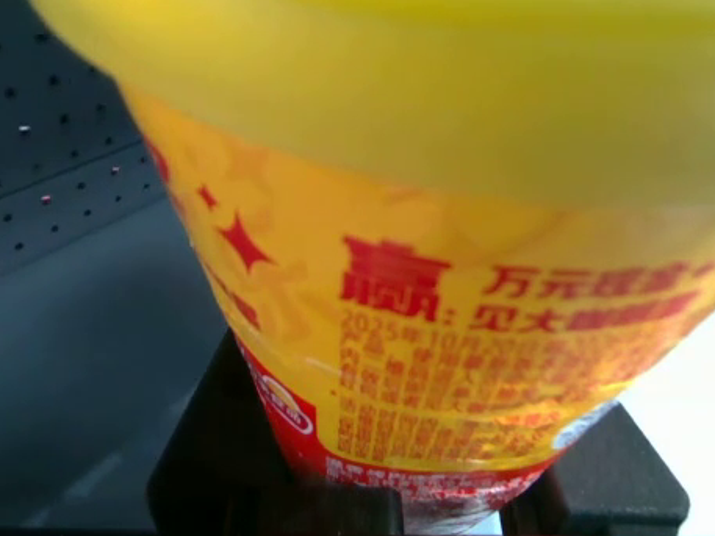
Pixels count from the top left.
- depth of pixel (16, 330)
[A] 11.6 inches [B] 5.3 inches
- A
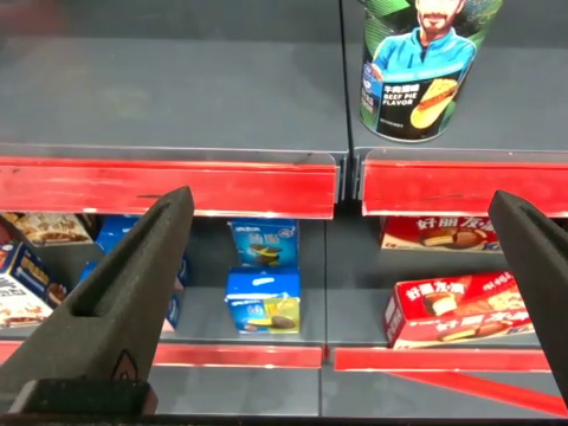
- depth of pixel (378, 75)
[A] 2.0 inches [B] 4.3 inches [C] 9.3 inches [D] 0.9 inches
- C
